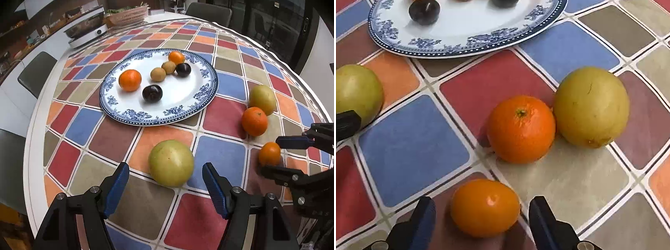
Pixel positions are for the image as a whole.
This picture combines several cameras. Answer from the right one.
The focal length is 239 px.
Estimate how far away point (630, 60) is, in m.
0.175
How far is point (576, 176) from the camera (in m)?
0.142
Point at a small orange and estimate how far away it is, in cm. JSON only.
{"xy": [484, 207], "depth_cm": 11.5}
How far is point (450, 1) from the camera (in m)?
0.225
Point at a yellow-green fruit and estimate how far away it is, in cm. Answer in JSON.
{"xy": [354, 93], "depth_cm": 14.6}
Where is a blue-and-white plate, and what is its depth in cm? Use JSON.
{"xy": [529, 35], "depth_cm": 17.5}
